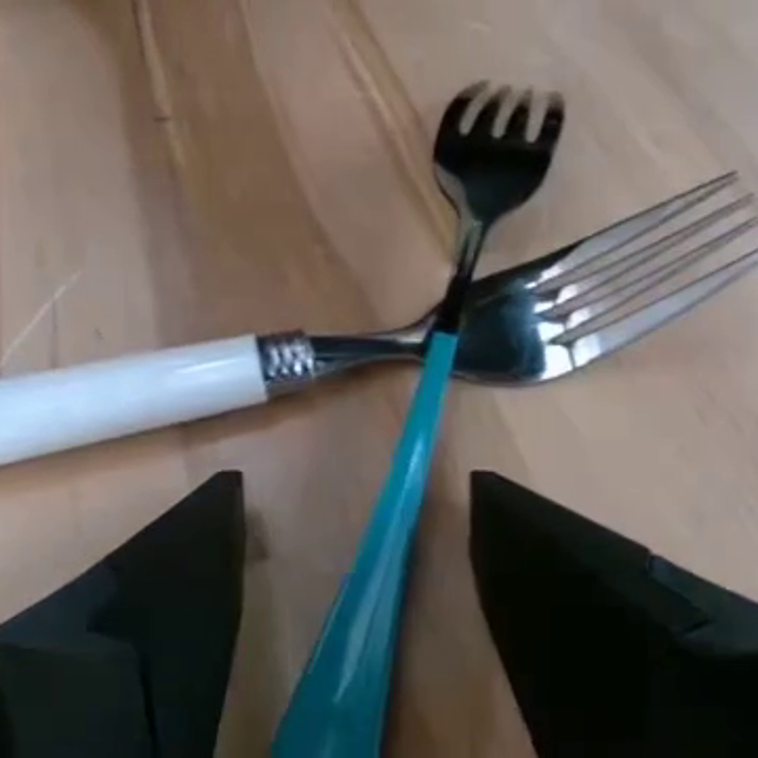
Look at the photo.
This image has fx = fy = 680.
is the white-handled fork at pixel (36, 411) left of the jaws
yes

